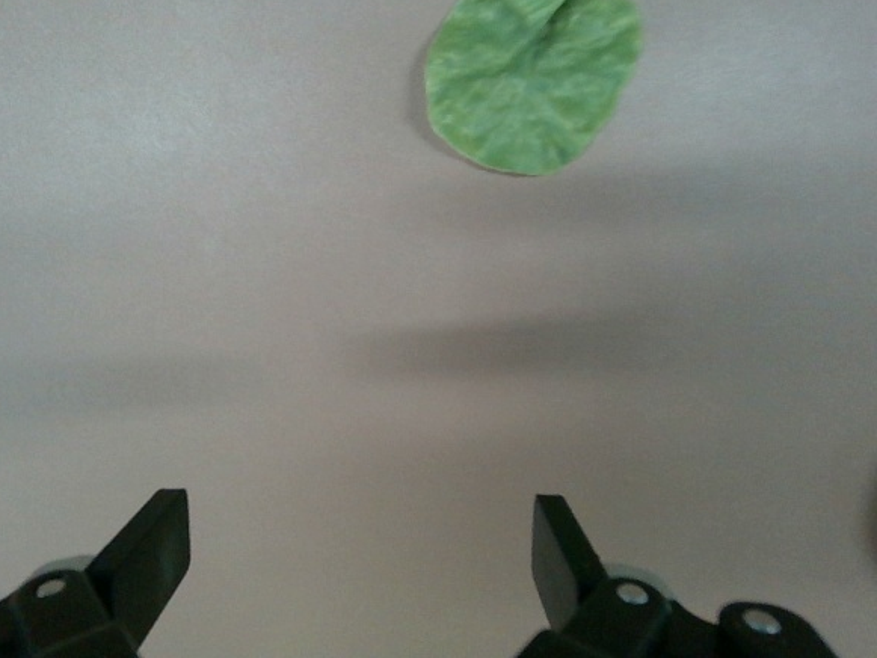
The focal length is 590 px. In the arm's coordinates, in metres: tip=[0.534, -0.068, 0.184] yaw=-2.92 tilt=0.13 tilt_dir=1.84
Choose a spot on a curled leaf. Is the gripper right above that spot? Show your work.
Curled leaf: at (533, 55)
Where the gripper would land: (379, 336)
Offset right in the picture ≈ 0.085 m
Offset up in the picture ≈ 0.155 m
Picture right, in the arm's axes = (cos(yaw), sin(yaw)) = (cos(-2.92), sin(-2.92)) = (-0.976, -0.220)
Picture up, in the arm's axes = (-sin(yaw), cos(yaw)) = (0.220, -0.976)
Move = offset right × picture right + offset up × picture up = 0.085 × (-0.976, -0.220) + 0.155 × (0.220, -0.976) = (-0.049, -0.170) m
Target = tip + move = (0.534, -0.068) + (-0.049, -0.170) = (0.485, -0.238) m
Distance to move = √((-0.049)² + (-0.170)²) = 0.177 m
Lined up (within 0.02 m)? 0.177 ≥ 0.02, so no
